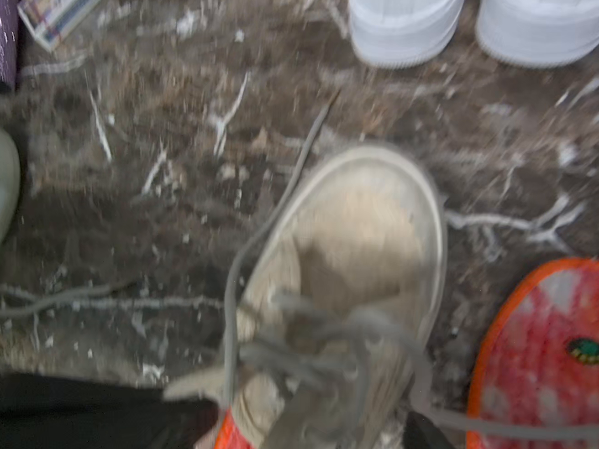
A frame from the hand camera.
<question>Given the gripper's current pointing direction, how far ahead of the fingertips is the small dark round sticker at pixel (588, 351), in inches? Roughly is fine. Just the number.</question>
<answer>2</answer>
<question>Looking at the image, how far left or right of the fingertips is the small dark round sticker at pixel (588, 351), in inches? Roughly is fine.</question>
<answer>6 right</answer>
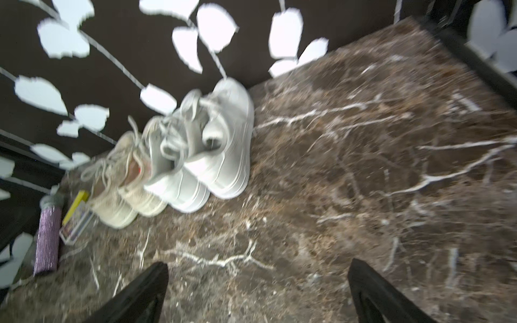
<question>Given the gripper's current pointing direction, how far ahead of the fingertips is the shoe at pixel (169, 138), in inches? Roughly is fine. Just the number.</question>
<answer>10</answer>
<question>Looking at the image, how far left or right of the fingertips is the shoe at pixel (169, 138), in inches? Roughly is fine.</question>
<answer>6 left</answer>
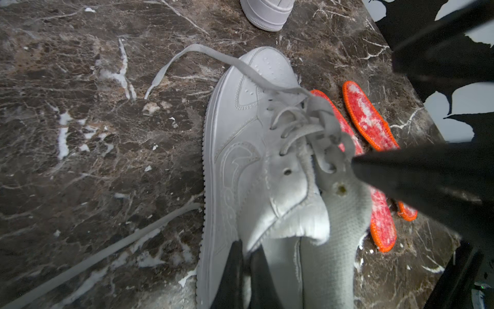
<question>Given the gripper's current pointing direction, how far ahead of the fingertips is the shoe at pixel (266, 13), in inches? Roughly is fine. Just the number.</question>
<answer>10</answer>
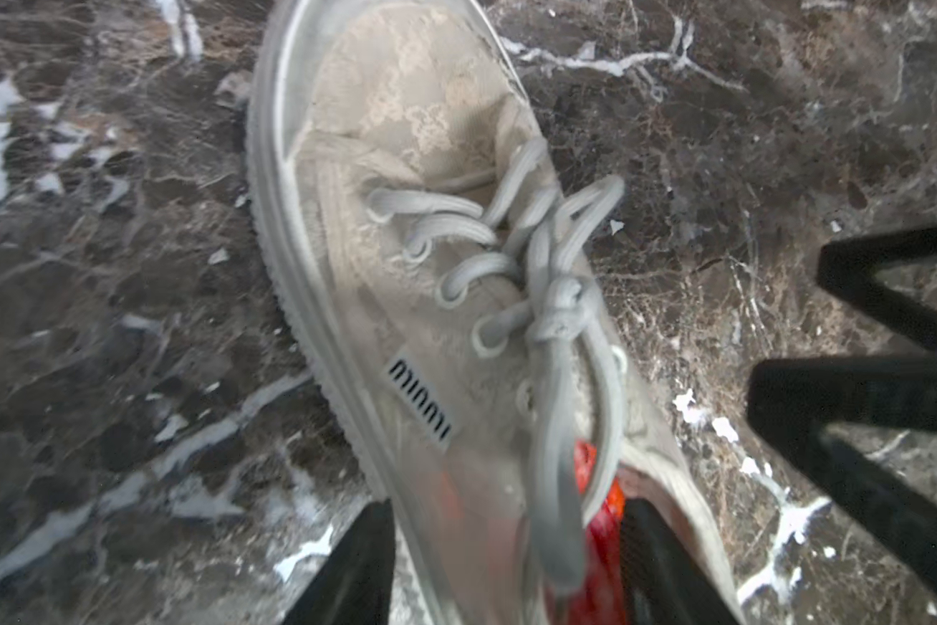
<question>Given the gripper's current pointing direction, how far ahead of the fingertips is the shoe at pixel (422, 231), in inches? Roughly is fine. Just the number.</question>
<answer>2</answer>
